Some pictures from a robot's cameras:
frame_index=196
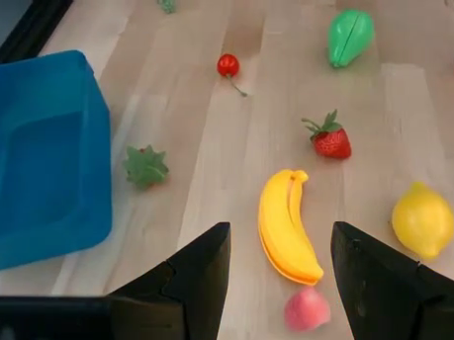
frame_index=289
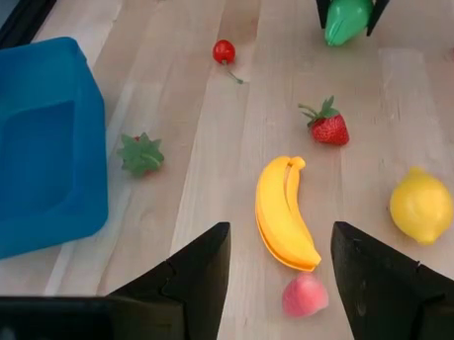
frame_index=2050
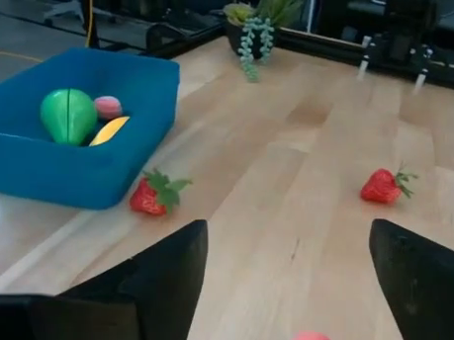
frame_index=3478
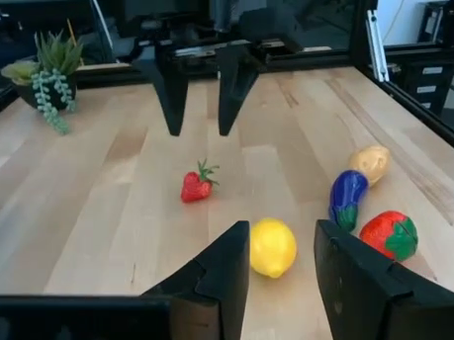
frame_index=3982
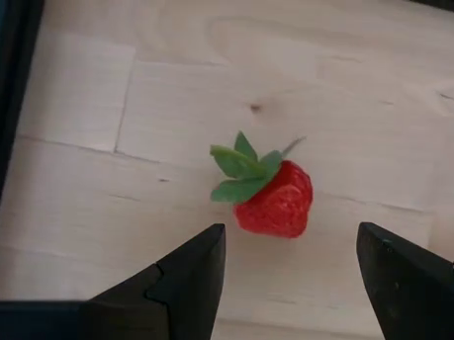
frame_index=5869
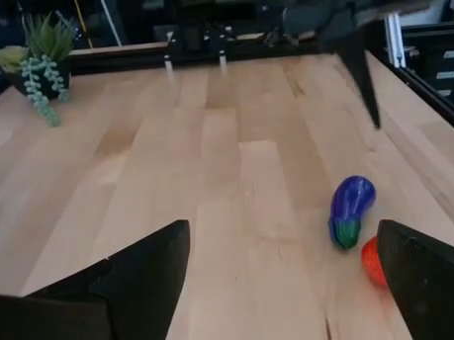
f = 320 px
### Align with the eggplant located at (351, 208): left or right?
That's right.

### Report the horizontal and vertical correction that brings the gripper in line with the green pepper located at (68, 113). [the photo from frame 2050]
184 millimetres to the left and 14 millimetres up should do it.

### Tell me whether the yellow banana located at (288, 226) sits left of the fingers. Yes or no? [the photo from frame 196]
No.

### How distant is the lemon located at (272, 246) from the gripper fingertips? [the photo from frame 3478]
approx 146 millimetres

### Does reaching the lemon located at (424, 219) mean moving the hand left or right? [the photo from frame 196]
From what I can see, right.

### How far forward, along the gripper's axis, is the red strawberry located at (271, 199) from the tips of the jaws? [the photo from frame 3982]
The red strawberry located at (271, 199) is 8 millimetres ahead.

